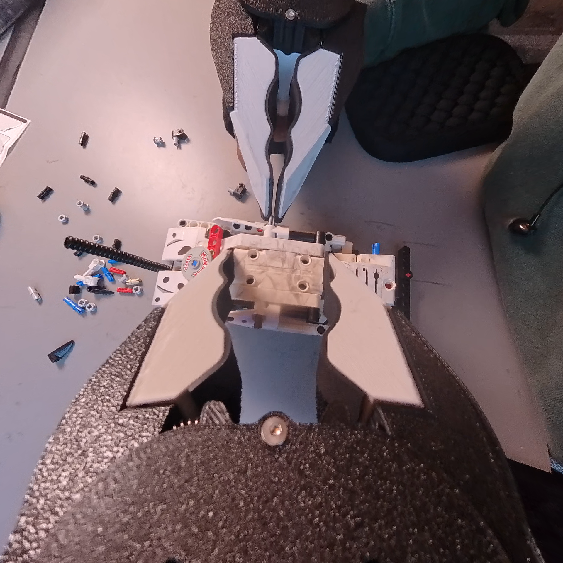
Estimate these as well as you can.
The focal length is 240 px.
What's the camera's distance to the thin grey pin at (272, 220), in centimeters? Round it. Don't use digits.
sixteen centimetres
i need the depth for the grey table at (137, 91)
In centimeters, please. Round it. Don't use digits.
twenty-nine centimetres
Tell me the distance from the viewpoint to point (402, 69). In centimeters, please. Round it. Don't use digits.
twenty-five centimetres
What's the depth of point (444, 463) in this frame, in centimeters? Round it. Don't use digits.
five centimetres
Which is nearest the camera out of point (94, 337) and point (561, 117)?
point (561, 117)
